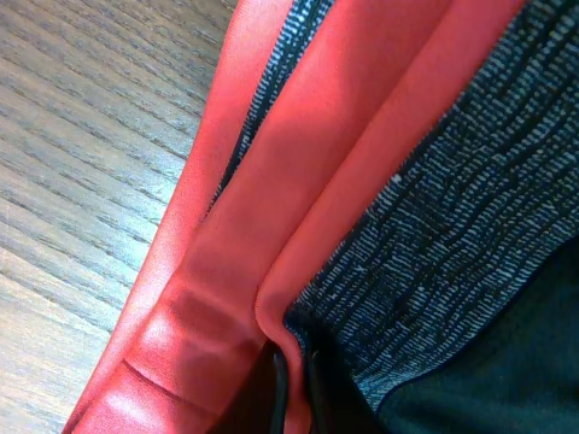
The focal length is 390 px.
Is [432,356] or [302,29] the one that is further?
[432,356]

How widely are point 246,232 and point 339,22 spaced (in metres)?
0.05

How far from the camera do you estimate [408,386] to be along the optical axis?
0.10 m

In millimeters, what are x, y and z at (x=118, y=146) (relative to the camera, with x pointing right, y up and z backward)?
(-39, 16, -90)

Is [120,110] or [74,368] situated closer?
[120,110]

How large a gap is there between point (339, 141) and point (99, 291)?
0.07 m

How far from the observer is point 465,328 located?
0.10 metres

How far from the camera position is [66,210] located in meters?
0.10

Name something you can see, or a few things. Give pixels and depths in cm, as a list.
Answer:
- grey waistband (477, 206): 8.5 cm

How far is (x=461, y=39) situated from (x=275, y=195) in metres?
0.05

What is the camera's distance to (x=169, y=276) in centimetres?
9.6

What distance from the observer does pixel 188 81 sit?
84mm

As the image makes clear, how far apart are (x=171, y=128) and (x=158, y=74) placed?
0.038 ft

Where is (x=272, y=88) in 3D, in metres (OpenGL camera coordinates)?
(-0.004, 0.027, -0.082)

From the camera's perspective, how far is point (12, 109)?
8.8 cm

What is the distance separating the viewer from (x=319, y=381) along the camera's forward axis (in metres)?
0.07

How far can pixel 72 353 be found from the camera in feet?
0.36
